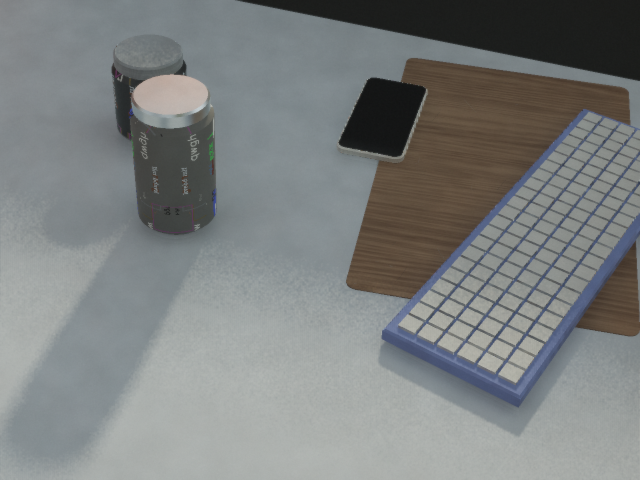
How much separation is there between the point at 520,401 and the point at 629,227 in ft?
0.853

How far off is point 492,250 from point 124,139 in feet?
1.349

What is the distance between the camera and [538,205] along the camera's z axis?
1023mm

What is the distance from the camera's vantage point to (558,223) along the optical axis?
3.282 ft

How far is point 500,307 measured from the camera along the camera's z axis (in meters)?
0.907

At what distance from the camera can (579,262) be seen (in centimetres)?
96.2

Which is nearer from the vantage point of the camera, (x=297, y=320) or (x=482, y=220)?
(x=297, y=320)

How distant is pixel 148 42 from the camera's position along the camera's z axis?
3.527 feet

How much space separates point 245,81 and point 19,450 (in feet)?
1.829

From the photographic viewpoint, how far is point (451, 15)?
1.606 metres

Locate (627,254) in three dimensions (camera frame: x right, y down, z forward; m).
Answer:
(0.294, 0.014, 0.995)

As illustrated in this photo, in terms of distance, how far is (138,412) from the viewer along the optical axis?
0.823m

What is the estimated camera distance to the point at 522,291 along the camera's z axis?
36.36 inches

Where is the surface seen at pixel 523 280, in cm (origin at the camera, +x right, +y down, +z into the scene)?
(18.3, 3.6, 93.5)

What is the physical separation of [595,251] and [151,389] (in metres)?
0.428

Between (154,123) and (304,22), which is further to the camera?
(304,22)

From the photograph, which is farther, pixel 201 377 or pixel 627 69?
pixel 627 69
